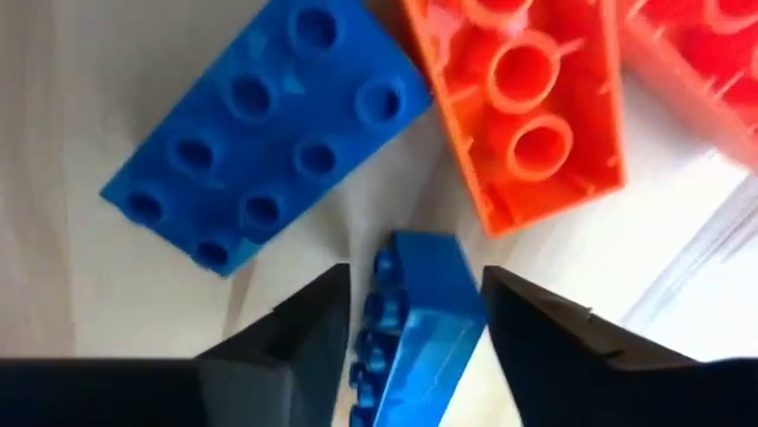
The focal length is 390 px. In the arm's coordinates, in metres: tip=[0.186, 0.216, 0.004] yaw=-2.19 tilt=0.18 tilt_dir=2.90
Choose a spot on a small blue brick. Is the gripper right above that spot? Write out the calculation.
Small blue brick: at (413, 320)
Spot straight below the gripper: (419, 281)
Error right in the picture: about -0.005 m
Error up in the picture: about 0.010 m (as if seen from straight overhead; perspective puts the point's pixel below the landing spot)
Picture right, in the arm's axes = (cos(yaw), sin(yaw)) = (cos(-2.19), sin(-2.19)) = (-0.580, -0.814)
Picture up, in the arm's axes = (-sin(yaw), cos(yaw)) = (0.814, -0.580)
Move = error right * picture right + error up * picture up = -0.005 * (-0.580, -0.814) + 0.010 * (0.814, -0.580) = (0.011, -0.002) m
New position = tip + move = (0.186, 0.216) + (0.011, -0.002) = (0.197, 0.214) m
Distance to move = sqrt(0.011^2 + (-0.002)^2) = 0.011 m
Lined up (within 0.02 m)? 0.011 < 0.02, so yes
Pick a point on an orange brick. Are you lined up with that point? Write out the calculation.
Orange brick: at (520, 107)
Spot straight below the gripper: (419, 281)
Error right in the picture: about 0.014 m
Error up in the picture: about 0.053 m
Picture right, in the arm's axes = (cos(yaw), sin(yaw)) = (cos(-2.19), sin(-2.19)) = (-0.580, -0.814)
Picture up, in the arm's axes = (-sin(yaw), cos(yaw)) = (0.814, -0.580)
Move = error right * picture right + error up * picture up = 0.014 * (-0.580, -0.814) + 0.053 * (0.814, -0.580) = (0.035, -0.042) m
New position = tip + move = (0.186, 0.216) + (0.035, -0.042) = (0.221, 0.174) m
Distance to move = sqrt(0.035^2 + (-0.042)^2) = 0.055 m
Lined up (within 0.02 m)? 0.055 >= 0.02, so no
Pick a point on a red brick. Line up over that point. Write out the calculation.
Red brick: at (699, 59)
Spot straight below the gripper: (419, 281)
Error right in the picture: about 0.047 m
Error up in the picture: about 0.060 m
Picture right, in the arm's axes = (cos(yaw), sin(yaw)) = (cos(-2.19), sin(-2.19)) = (-0.580, -0.814)
Picture up, in the arm's axes = (-sin(yaw), cos(yaw)) = (0.814, -0.580)
Move = error right * picture right + error up * picture up = 0.047 * (-0.580, -0.814) + 0.060 * (0.814, -0.580) = (0.022, -0.073) m
New position = tip + move = (0.186, 0.216) + (0.022, -0.073) = (0.208, 0.143) m
Distance to move = sqrt(0.022^2 + (-0.073)^2) = 0.076 m
Lined up before moving (within 0.02 m)? 0.076 >= 0.02, so no
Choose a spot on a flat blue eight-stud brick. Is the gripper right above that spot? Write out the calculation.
Flat blue eight-stud brick: at (267, 131)
Spot straight below the gripper: (419, 281)
Error right in the picture: about -0.031 m
Error up in the picture: about 0.050 m
Picture right, in the arm's axes = (cos(yaw), sin(yaw)) = (cos(-2.19), sin(-2.19)) = (-0.580, -0.814)
Picture up, in the arm's axes = (-sin(yaw), cos(yaw)) = (0.814, -0.580)
Move = error right * picture right + error up * picture up = -0.031 * (-0.580, -0.814) + 0.050 * (0.814, -0.580) = (0.059, -0.004) m
New position = tip + move = (0.186, 0.216) + (0.059, -0.004) = (0.245, 0.212) m
Distance to move = sqrt(0.059^2 + (-0.004)^2) = 0.059 m
Lined up (within 0.02 m)? 0.059 >= 0.02, so no
